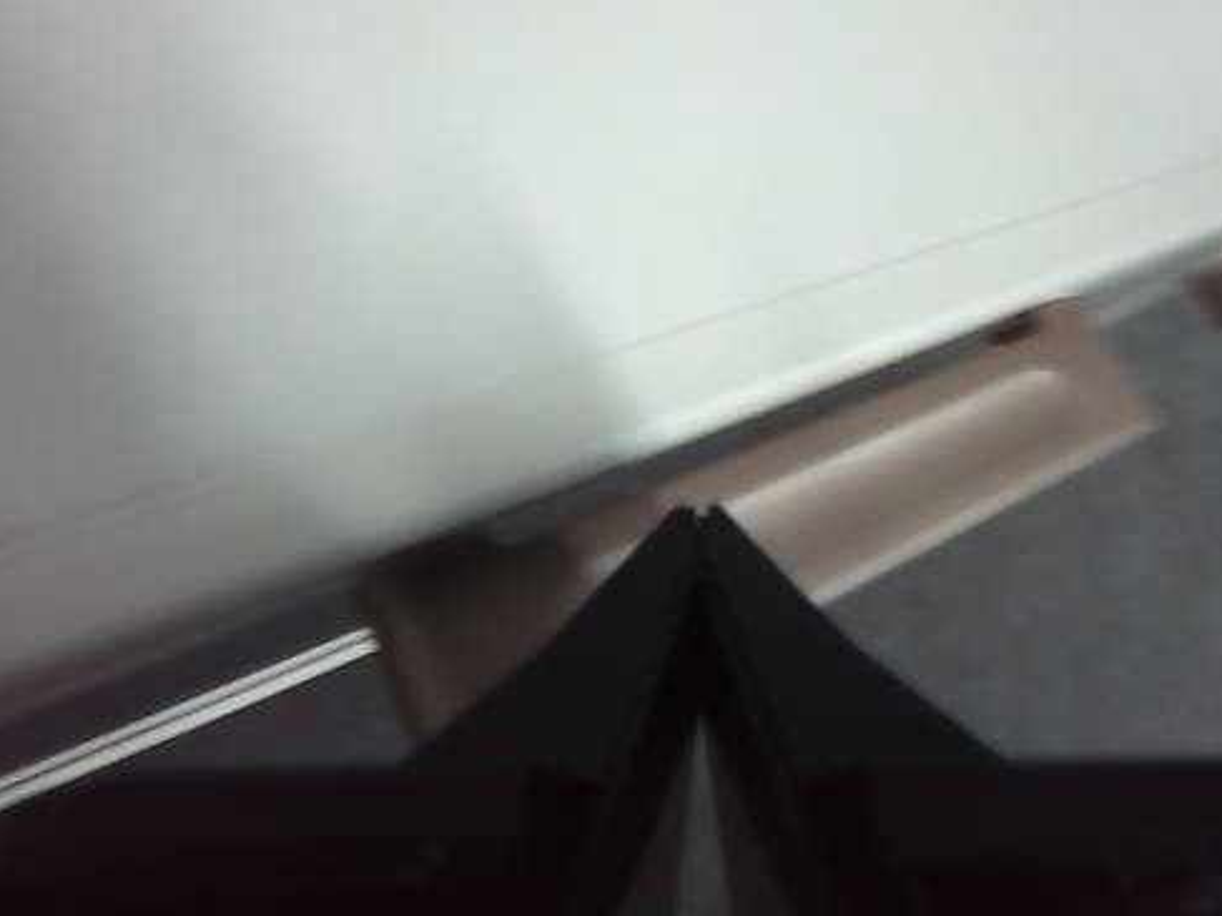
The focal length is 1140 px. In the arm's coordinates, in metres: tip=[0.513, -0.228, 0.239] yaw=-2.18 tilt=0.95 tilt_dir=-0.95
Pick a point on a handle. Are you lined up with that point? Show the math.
Handle: at (879, 478)
Spot straight below the gripper: (660, 616)
Gap right in the image ≈ 0.040 m
Gap up in the image ≈ 0.028 m
Image right, in the arm's axes = (cos(yaw), sin(yaw)) = (cos(-2.18), sin(-2.18)) = (-0.572, -0.820)
Image up, in the arm's axes = (-sin(yaw), cos(yaw)) = (0.820, -0.572)
Move = gap right × image right + gap up × image up = 0.040 × (-0.572, -0.820) + 0.028 × (0.820, -0.572) = (0.000, -0.049) m
Target = tip + move = (0.513, -0.228) + (0.000, -0.049) = (0.513, -0.277) m
Distance to move = √(0.000² + (-0.049)²) = 0.049 m
Lined up (within 0.02 m)? 0.049 ≥ 0.02, so no
